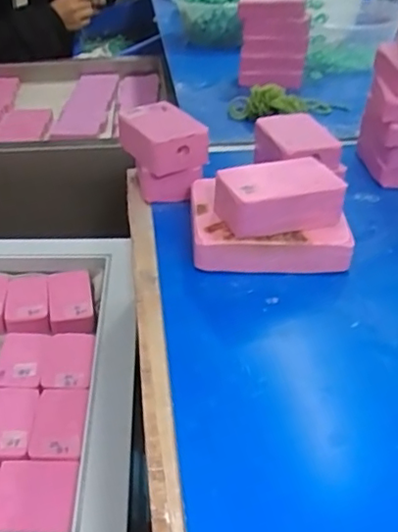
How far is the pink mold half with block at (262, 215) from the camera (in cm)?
38.5
